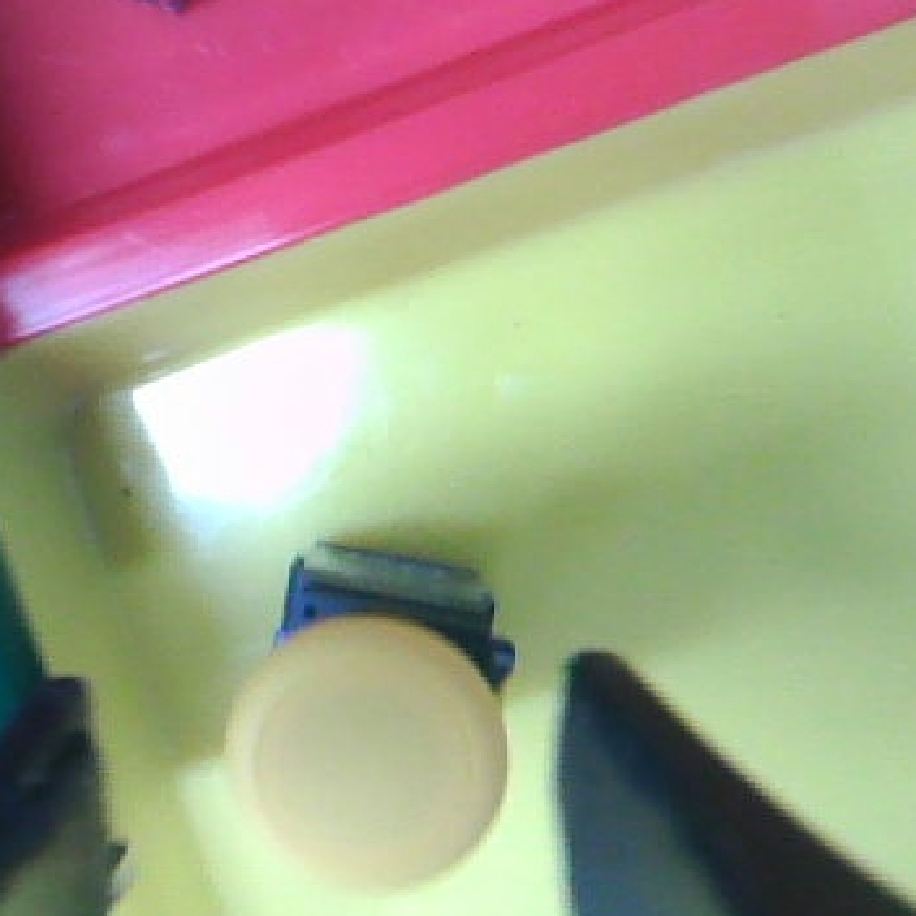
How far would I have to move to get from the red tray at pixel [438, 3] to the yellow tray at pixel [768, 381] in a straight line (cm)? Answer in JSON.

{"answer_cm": 9.2}

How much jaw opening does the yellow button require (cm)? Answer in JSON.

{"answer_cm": 3.6}

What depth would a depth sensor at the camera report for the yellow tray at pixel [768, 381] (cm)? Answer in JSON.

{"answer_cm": 23.6}

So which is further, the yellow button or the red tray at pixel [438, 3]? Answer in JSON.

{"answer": "red tray"}

